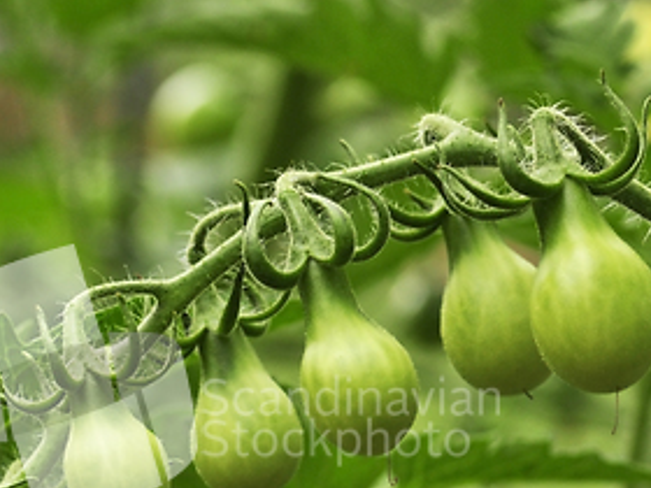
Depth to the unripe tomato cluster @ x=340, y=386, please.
29.6 centimeters.
